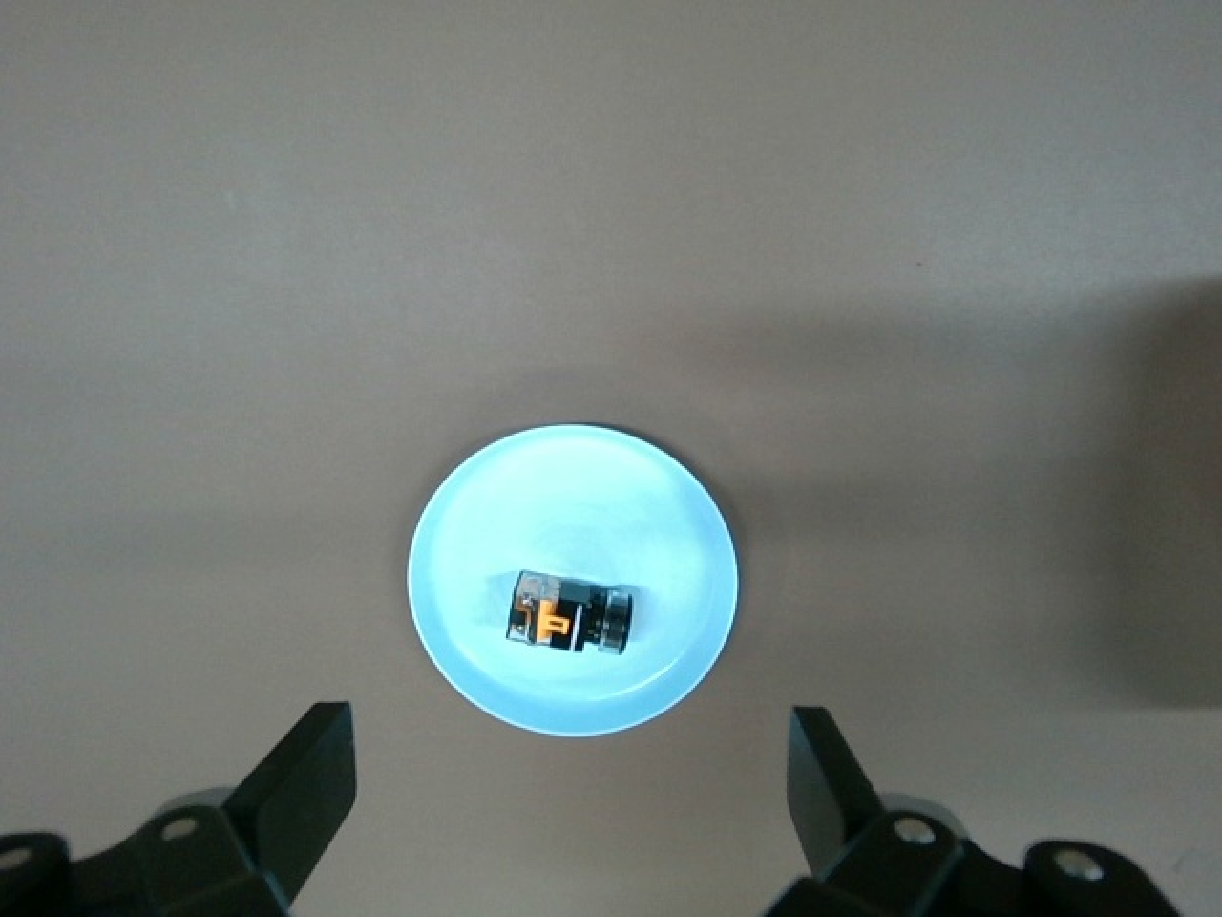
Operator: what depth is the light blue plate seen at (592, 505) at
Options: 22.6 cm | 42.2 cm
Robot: 42.2 cm
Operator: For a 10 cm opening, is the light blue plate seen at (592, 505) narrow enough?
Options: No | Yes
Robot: No
